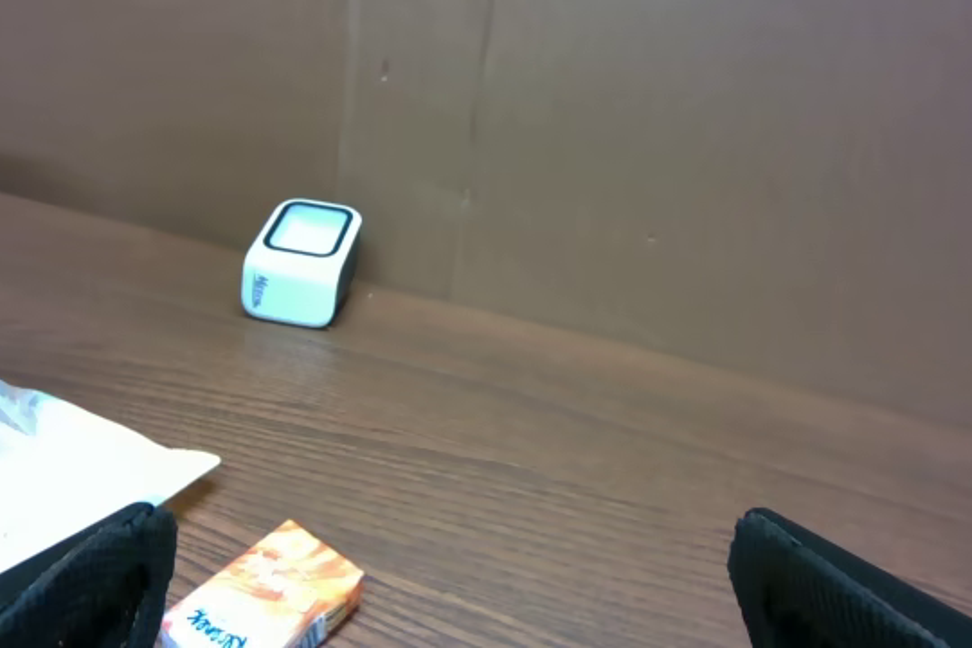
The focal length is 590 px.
From the wrist cam's point of view, where is the orange box seen at x=283, y=594 relative to the gripper's aim, horizontally and vertically? 7.7 centimeters left, then 14.6 centimeters down.
I need the approach-axis distance from the fingertips to the orange box seen at x=283, y=594. 11.2 centimeters.
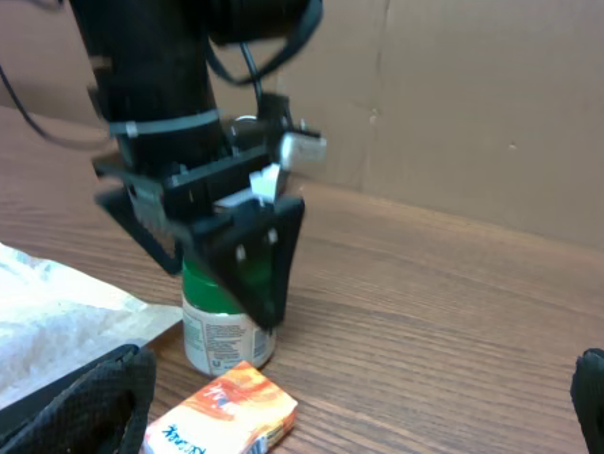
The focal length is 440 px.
From the wrist cam's point of view, where is the small orange packet seen at x=232, y=419 relative to the gripper's aim, horizontally and vertically? 7.8 centimeters left, then 14.6 centimeters down.
I need the approach-axis distance from the fingertips to the small orange packet seen at x=232, y=419. 10.8 centimeters.
